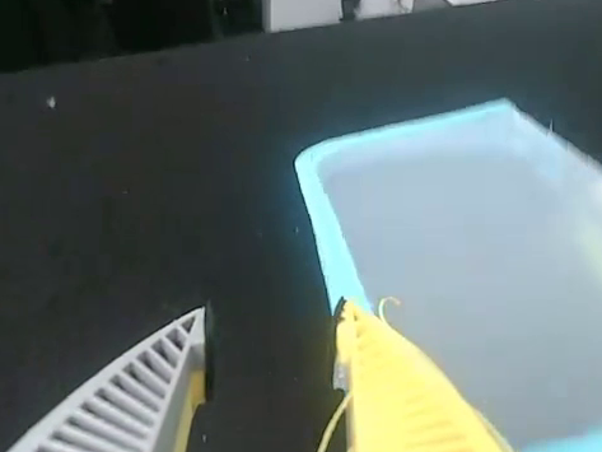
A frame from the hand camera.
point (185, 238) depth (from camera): 302 millimetres
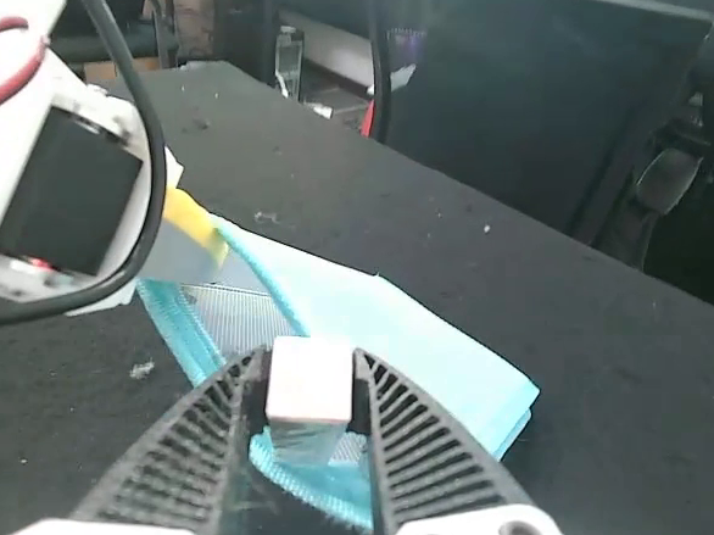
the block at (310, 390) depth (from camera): 119 millimetres
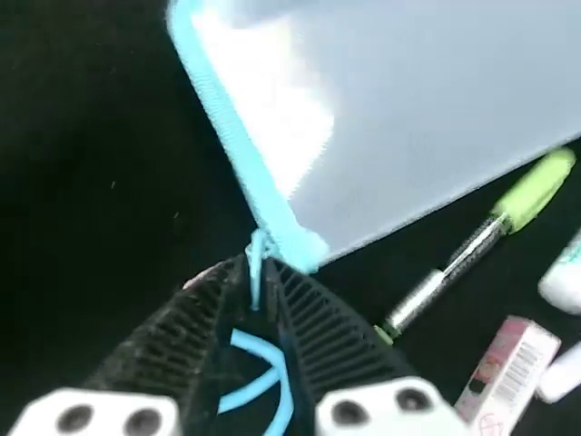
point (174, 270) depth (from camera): 173 millimetres
